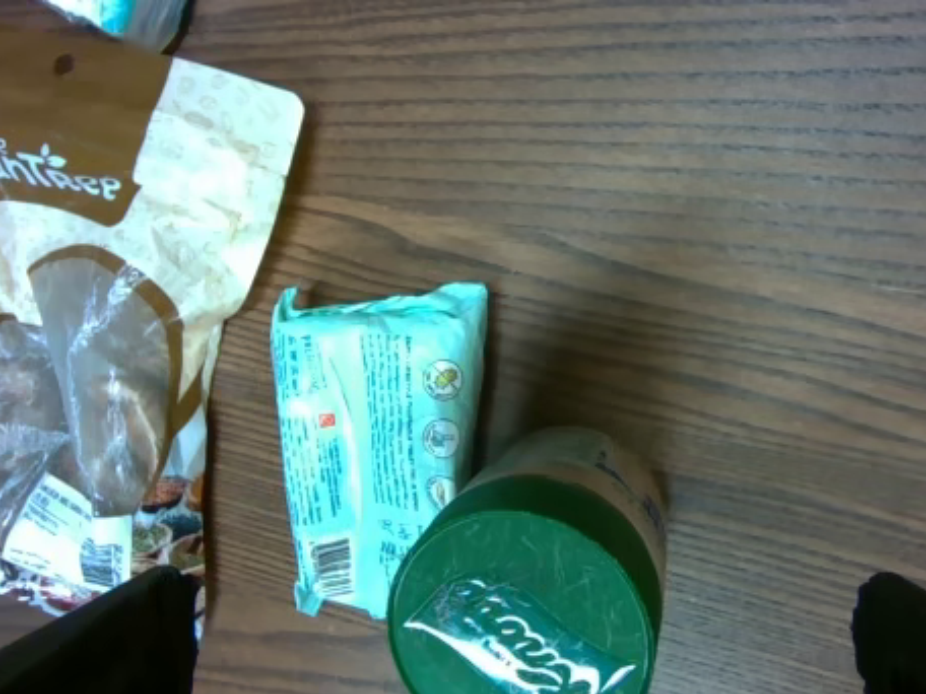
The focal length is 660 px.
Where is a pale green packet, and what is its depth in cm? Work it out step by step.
Pixel: (374, 449)
Endpoints: (283, 455), (472, 448)
Apparent size = √((472 − 283)² + (455 − 448)²) = 189 px
Real size ≈ 6.4 cm
Distance = focal length × real size ÷ apparent size = 660 × 6.4 ÷ 189 = 22.3 cm
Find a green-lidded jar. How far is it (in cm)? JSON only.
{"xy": [526, 609], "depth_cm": 15.0}
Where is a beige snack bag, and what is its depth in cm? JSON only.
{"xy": [70, 303], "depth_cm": 22.6}
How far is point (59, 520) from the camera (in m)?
0.240
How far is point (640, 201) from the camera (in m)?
0.215
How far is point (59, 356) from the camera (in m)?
0.233
